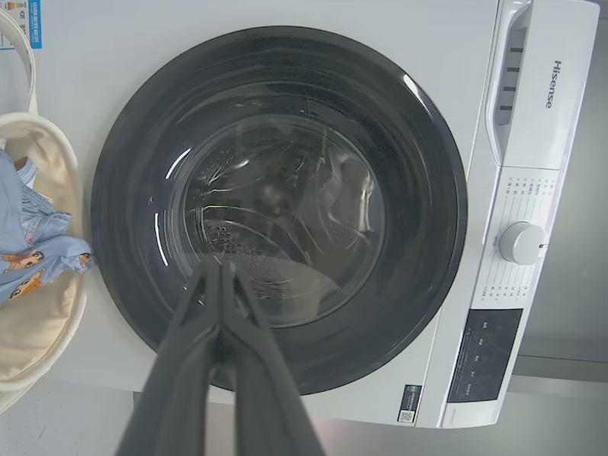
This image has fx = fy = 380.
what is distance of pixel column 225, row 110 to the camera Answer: 19.3 in.
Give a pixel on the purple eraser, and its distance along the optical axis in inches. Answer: Can't see any purple eraser.
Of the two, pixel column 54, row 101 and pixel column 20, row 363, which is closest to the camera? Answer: Pixel column 20, row 363.
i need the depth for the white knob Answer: 21.0 in.
